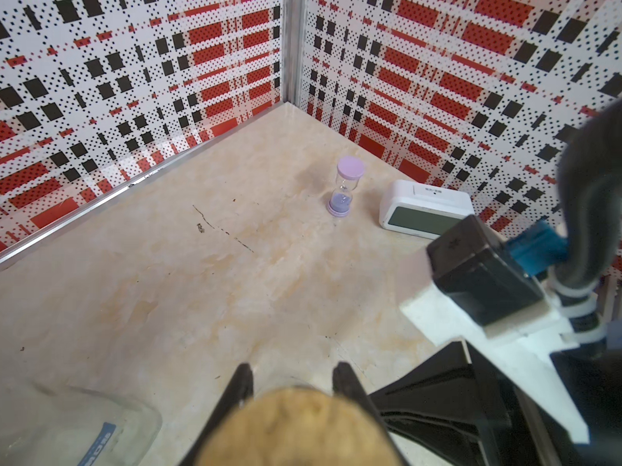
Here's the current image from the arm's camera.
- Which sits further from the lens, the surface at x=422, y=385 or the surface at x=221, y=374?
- The surface at x=221, y=374.
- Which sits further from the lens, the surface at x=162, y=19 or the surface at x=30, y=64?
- The surface at x=162, y=19.
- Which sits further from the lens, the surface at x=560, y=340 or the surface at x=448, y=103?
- The surface at x=448, y=103.
